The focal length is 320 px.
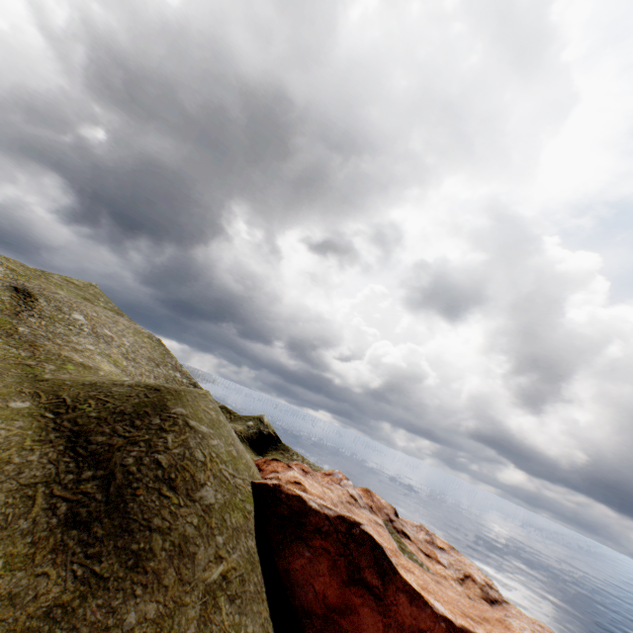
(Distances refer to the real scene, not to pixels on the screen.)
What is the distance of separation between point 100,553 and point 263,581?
10601 mm

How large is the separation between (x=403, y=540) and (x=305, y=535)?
2062 centimetres

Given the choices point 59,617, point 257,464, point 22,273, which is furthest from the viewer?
point 22,273

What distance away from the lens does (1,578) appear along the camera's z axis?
44.1 feet

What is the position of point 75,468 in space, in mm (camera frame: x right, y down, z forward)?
(-14149, 8919, 18594)

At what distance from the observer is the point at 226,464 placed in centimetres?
2514

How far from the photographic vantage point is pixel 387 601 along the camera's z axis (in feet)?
71.9

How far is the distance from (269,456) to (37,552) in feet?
100

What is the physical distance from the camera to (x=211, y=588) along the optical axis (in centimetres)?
1777

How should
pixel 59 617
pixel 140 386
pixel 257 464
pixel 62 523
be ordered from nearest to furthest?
1. pixel 59 617
2. pixel 62 523
3. pixel 140 386
4. pixel 257 464

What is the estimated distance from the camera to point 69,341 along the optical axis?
38.4m

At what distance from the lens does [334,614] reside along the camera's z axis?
70.9 feet

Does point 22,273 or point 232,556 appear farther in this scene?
point 22,273

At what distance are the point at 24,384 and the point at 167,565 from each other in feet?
61.2

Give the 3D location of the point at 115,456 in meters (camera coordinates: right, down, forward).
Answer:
(-12.74, 8.86, 20.03)

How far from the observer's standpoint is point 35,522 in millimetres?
15531

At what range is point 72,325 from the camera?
4294cm

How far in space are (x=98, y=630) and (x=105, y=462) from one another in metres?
8.32

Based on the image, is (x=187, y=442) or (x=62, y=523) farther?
(x=187, y=442)

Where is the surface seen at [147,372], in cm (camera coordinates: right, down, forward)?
(-2627, 871, 4931)

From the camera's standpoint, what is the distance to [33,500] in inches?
642

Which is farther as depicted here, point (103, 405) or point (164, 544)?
point (103, 405)

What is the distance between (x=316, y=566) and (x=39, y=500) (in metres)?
18.0
